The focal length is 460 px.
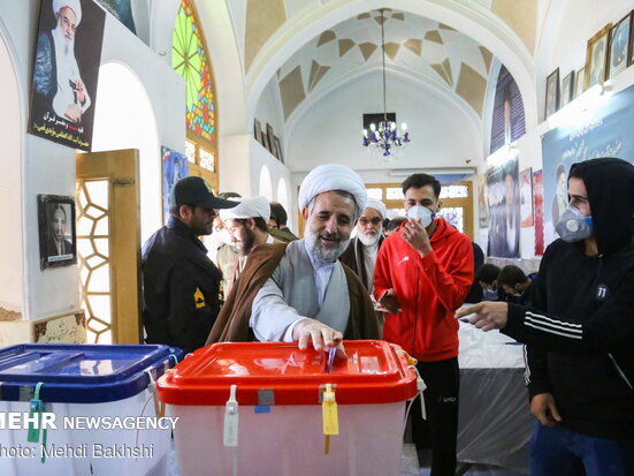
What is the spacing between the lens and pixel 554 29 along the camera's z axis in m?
7.07

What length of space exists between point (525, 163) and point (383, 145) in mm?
2796

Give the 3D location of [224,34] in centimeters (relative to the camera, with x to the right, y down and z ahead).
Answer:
(-144, -319, 715)

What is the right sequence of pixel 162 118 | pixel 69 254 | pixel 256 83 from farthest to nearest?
pixel 256 83 → pixel 162 118 → pixel 69 254

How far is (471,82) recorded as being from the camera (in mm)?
11522

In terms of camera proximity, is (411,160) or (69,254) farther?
(411,160)

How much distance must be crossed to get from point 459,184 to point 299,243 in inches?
487

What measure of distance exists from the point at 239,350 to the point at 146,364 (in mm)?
199

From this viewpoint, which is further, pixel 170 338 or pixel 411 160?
pixel 411 160

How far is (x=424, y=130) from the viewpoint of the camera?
12.9 metres

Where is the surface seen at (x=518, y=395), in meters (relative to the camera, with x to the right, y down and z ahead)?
(1.26, 0.99, 2.84)

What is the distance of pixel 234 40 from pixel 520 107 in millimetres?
5646

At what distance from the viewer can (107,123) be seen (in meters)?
4.42

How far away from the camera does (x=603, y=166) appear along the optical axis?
139cm

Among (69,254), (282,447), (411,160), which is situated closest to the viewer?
(282,447)

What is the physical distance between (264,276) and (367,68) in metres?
12.1

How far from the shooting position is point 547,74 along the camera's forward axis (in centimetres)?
754

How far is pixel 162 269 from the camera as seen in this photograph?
2429mm

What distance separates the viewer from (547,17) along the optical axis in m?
7.00

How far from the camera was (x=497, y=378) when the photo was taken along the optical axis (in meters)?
2.85

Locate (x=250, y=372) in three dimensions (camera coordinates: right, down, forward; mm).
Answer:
(-125, 252, 851)

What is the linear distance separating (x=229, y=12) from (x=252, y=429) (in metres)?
7.15

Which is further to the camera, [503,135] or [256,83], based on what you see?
[503,135]
